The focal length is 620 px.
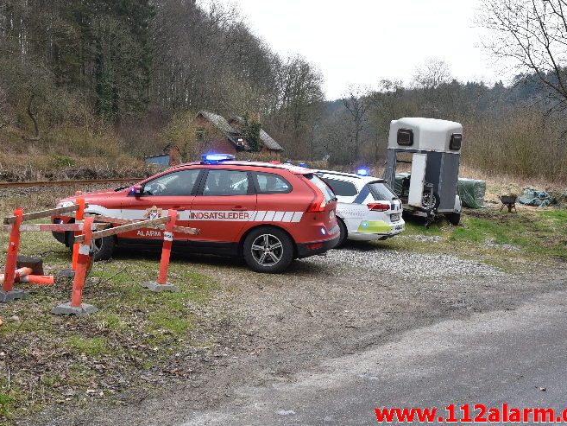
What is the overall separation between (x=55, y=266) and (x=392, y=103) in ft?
188

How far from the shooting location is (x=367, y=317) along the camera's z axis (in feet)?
25.2

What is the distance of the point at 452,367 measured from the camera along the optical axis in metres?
5.66

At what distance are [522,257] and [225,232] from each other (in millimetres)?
7842

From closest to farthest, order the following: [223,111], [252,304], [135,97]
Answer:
[252,304] < [135,97] < [223,111]

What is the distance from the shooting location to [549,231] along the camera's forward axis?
19047 mm

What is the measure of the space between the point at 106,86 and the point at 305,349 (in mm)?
48173

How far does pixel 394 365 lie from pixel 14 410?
321 cm

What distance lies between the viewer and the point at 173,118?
45.7m

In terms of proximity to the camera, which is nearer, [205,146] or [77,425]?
[77,425]

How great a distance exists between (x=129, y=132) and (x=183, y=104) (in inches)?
537

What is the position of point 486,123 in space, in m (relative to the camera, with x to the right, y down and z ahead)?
(12.76, -5.65, 39.51)

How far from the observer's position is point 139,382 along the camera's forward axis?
507cm

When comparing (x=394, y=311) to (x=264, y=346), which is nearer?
(x=264, y=346)

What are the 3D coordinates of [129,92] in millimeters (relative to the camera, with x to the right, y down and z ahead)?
(-13149, -10266, 53274)

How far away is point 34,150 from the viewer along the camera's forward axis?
38364 millimetres

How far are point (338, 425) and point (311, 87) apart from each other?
67558 mm

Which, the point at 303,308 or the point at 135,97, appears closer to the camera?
the point at 303,308

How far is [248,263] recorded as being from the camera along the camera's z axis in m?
9.82

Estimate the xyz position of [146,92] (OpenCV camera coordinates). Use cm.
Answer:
(-1327, -1160, 6021)

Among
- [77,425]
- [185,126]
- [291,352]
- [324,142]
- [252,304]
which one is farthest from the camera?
[324,142]

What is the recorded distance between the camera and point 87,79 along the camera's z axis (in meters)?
51.7

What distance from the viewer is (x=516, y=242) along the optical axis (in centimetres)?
1688
